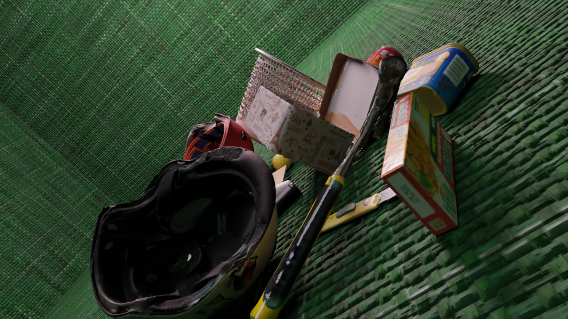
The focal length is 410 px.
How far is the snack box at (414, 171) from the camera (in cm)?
40.5
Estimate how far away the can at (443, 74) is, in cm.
56.6
